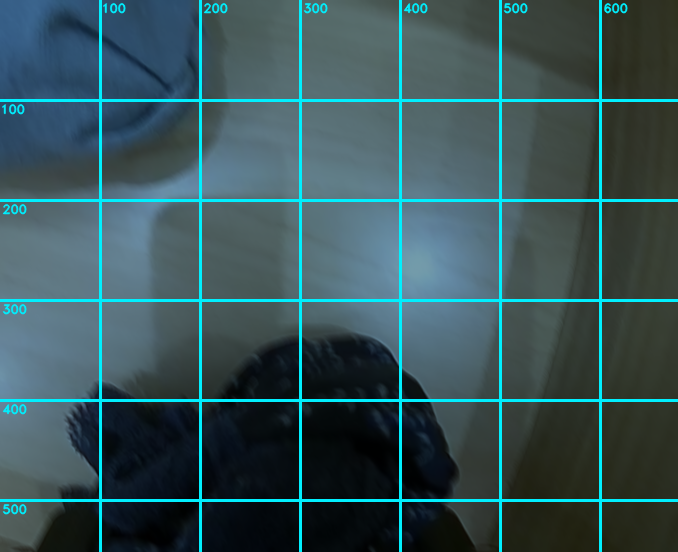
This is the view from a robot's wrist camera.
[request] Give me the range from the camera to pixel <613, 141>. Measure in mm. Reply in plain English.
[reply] The camera is 111 mm from pixel <613, 141>.
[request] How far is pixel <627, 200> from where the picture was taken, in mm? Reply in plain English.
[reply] 103 mm, roughly.
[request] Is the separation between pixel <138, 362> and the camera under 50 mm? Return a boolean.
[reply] false
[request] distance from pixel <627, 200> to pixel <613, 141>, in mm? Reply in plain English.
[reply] I get 17 mm.
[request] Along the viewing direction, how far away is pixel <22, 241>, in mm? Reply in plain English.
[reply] I'd say 103 mm.
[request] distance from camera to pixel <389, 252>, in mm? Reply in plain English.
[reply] That's 116 mm.
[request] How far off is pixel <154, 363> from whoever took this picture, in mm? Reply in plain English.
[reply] Estimated at 109 mm.
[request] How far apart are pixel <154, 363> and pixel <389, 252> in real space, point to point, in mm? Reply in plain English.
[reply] roughly 57 mm
